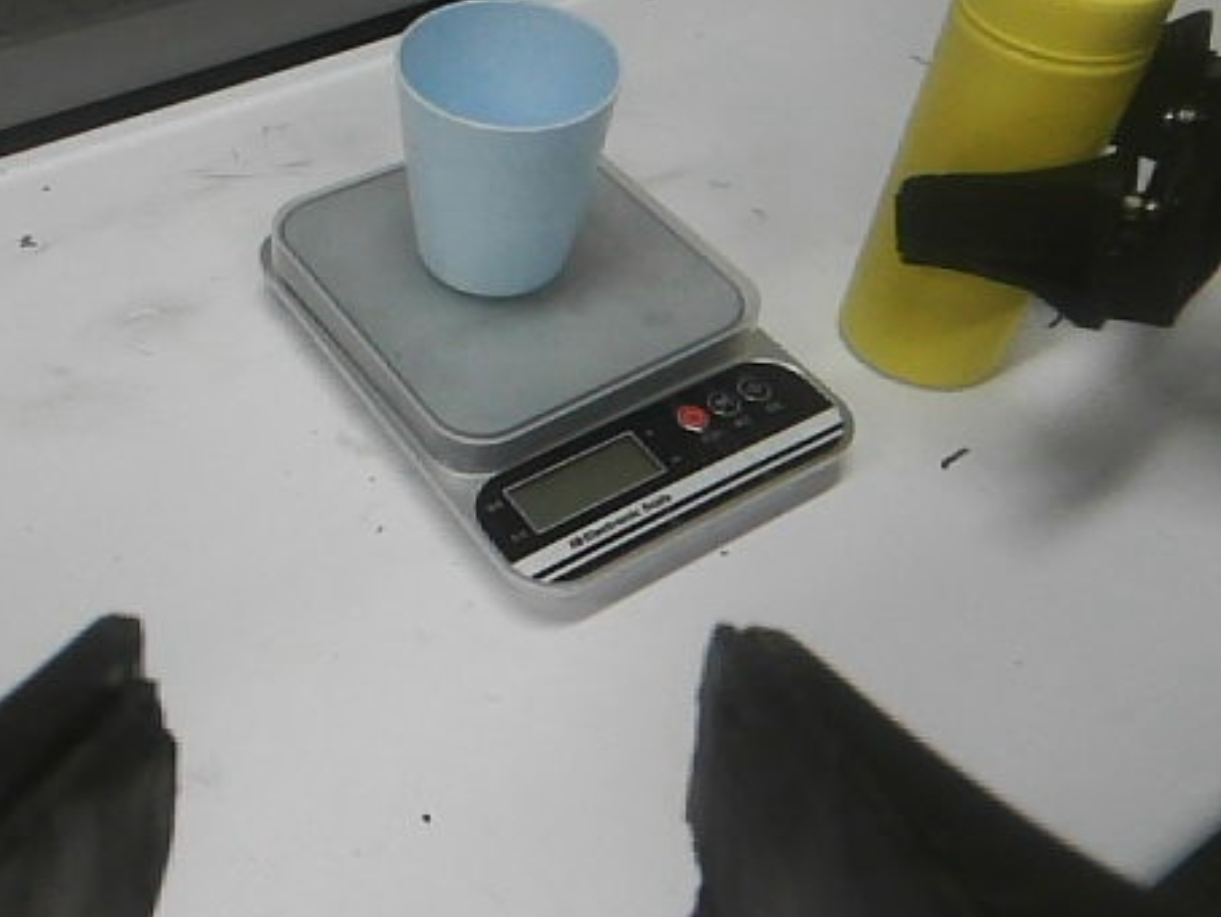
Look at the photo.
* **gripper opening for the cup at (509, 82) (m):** 0.064
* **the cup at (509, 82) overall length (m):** 0.100
